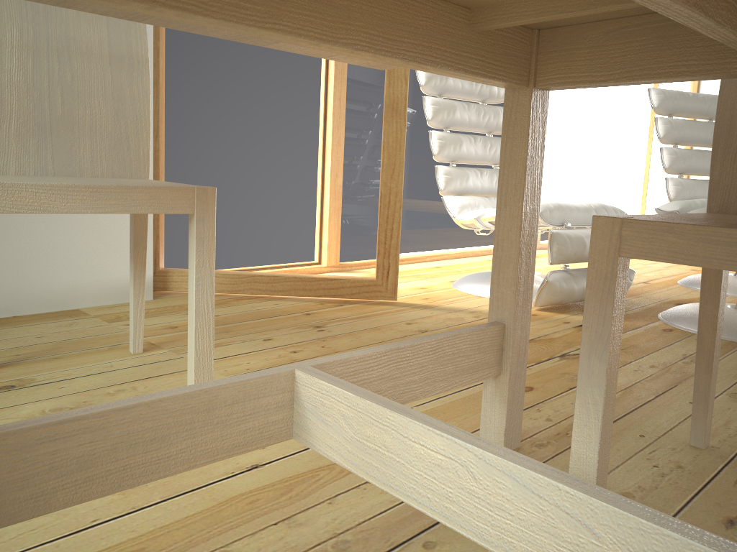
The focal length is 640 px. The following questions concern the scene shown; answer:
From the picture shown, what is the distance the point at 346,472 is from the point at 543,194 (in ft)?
11.8

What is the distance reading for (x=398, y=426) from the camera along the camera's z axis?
665 mm

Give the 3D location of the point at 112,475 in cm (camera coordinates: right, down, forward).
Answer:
(-26, 22, 65)

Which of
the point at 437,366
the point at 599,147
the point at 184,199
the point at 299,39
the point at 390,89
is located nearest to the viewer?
the point at 299,39

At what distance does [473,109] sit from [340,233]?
3.36ft

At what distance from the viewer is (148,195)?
1134 mm

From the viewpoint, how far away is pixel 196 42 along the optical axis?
2.21 meters

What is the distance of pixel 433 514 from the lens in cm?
64

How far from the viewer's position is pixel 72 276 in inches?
79.6

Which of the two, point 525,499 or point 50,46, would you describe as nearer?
point 525,499

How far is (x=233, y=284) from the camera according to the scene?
231 cm

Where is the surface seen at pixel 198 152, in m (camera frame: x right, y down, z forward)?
(-0.60, -0.37, 2.26)

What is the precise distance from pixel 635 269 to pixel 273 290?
7.42ft

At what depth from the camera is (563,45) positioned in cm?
99

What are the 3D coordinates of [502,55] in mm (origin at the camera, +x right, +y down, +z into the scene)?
(205, -309, 979)

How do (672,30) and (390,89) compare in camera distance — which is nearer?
(672,30)

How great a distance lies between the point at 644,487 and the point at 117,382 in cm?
106

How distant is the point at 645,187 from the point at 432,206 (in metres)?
2.98

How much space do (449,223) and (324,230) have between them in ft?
4.86

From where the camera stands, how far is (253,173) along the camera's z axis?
228cm

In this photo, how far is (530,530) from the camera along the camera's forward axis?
21.7 inches

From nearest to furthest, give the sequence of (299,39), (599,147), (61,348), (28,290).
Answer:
(299,39) → (61,348) → (28,290) → (599,147)

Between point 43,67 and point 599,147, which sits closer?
point 43,67
